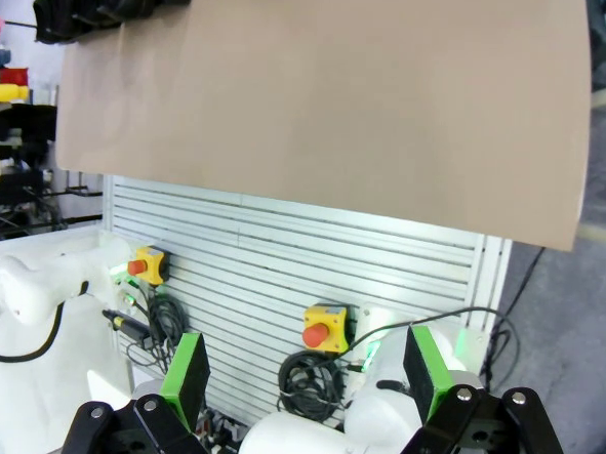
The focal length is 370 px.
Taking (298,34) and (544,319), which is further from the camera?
(544,319)

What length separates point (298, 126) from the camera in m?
0.545

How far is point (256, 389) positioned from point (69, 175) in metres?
2.468

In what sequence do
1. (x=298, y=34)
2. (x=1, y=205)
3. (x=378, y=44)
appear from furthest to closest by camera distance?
(x=1, y=205)
(x=298, y=34)
(x=378, y=44)

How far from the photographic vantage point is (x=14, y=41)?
2.959 meters

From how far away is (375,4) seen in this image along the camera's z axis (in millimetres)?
459

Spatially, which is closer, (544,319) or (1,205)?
(544,319)

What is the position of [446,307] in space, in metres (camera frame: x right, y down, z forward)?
(0.251, 0.141, 0.609)

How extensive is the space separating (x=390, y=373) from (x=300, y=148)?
0.353 meters

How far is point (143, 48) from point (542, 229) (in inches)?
31.44

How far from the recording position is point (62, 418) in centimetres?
161.7

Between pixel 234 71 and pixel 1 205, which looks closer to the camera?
pixel 234 71

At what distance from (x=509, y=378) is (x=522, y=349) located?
0.442ft

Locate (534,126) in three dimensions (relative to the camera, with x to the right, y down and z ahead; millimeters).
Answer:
(291, -127, 394)

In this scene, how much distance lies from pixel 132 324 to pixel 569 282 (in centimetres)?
146.9

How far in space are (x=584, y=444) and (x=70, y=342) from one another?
2605 millimetres

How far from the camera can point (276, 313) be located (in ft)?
2.558

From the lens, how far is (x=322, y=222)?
700 mm

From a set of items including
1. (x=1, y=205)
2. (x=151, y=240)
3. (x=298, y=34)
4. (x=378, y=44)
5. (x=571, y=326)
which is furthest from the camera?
(x=1, y=205)

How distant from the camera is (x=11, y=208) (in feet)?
9.044

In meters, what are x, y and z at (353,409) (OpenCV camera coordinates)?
(0.067, 0.242, 0.452)

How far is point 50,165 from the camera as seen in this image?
9.051 ft

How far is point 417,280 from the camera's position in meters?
0.629
